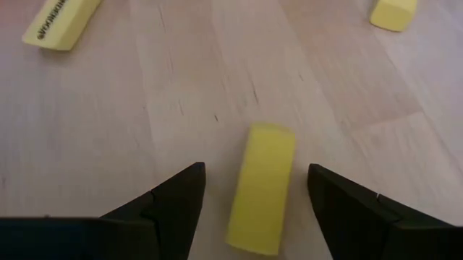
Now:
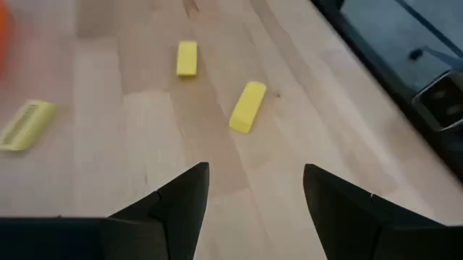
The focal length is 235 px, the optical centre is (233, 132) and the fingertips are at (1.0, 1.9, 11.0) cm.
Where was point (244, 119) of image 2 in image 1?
[402, 4]
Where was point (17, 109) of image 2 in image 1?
out of view
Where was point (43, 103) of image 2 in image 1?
out of view
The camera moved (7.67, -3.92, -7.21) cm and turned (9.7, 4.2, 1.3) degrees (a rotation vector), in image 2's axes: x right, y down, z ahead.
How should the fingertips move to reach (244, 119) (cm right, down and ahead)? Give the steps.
In image 1: (402, 4)
Lens distortion: small
Corrected for the turn = (402, 4) rotated by (-9.7, -4.2, -1.3) degrees = (364, 53)
Parallax in x = 364 − 244 = 120 px
Pixels from centre = 364 − 233 = 131 px
Depth = (focal length × move right − pixels from centre × move ahead) ÷ parallax = (235 × 7.67 − 131 × (-7.21)) ÷ 120 = (1802.45 − (-944.51)) ÷ 120 = 2746.96 ÷ 120 = 22.9 cm
Right of the camera = (x − centre x) × depth ÷ focal length = (244 − 233) × 22.9 ÷ 235 = 1.1 cm
Down from the camera = (y − centre y) × depth ÷ focal length = (119 − 132) × 22.9 ÷ 235 = -1.3 cm
From the fingertips = (right, down, depth) − fingertips = (1.1, -1.3, 22.9) − (1.0, 1.9, 11.0) = (0.1, -3.2, 11.9) cm
Is that point where the fingertips would close? no
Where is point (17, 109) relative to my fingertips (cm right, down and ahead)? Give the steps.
In image 1: out of view, so can't triangulate
Depth by eye ≈ 23.0 cm
Right of the camera ≈ -21.5 cm
Down from the camera ≈ -2.3 cm
From the fingertips = (right, down, depth) − fingertips = (-21.5, -2.3, 23.0) − (1.0, 1.9, 11.0) = (-22.5, -4.2, 12.0) cm
Is that point where the fingertips would close? no
